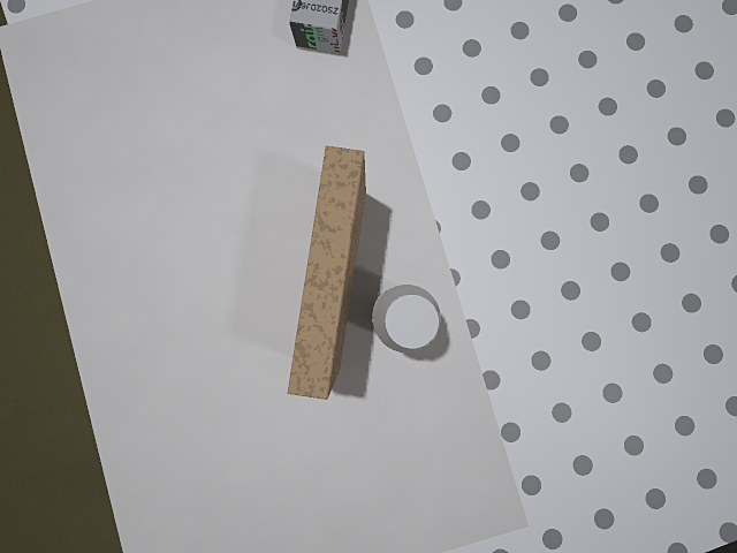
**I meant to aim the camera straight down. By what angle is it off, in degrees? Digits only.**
3

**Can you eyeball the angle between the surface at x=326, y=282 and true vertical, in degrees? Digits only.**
90

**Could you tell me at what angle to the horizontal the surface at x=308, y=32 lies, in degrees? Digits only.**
90

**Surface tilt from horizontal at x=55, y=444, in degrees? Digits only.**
0

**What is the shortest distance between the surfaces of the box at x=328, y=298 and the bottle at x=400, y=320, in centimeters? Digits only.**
1.9

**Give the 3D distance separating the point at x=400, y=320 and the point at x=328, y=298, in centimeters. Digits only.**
4.3

